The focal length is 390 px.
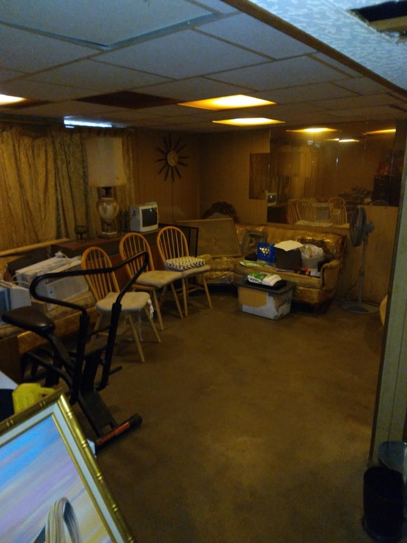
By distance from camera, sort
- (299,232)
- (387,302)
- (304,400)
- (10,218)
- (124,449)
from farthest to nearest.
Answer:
(299,232), (10,218), (304,400), (124,449), (387,302)

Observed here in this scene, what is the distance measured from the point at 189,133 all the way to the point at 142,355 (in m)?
3.60

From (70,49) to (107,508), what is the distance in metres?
1.68

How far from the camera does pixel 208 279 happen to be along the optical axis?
4824 millimetres

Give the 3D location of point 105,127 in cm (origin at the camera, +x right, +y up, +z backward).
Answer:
(-112, 164, -441)

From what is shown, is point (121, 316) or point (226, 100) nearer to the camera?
point (226, 100)

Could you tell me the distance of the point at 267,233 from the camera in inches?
203

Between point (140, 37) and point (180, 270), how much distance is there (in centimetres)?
274

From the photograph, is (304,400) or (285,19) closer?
(285,19)

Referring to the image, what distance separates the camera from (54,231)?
4.11m

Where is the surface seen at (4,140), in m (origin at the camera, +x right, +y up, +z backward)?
(-1.85, 1.21, -3.57)

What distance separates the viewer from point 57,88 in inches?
93.4

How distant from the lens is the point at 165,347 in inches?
140

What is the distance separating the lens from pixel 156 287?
12.2 ft

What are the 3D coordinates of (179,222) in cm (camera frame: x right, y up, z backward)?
(-32, 66, -523)

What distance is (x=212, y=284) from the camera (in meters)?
4.89

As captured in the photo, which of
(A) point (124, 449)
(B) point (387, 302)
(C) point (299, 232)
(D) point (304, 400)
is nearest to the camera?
(B) point (387, 302)

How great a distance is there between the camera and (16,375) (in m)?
2.51

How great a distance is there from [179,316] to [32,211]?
73.5 inches

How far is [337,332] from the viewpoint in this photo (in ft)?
12.7

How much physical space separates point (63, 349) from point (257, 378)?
1571 mm

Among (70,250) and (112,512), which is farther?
(70,250)

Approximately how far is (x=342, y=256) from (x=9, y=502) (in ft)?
14.1
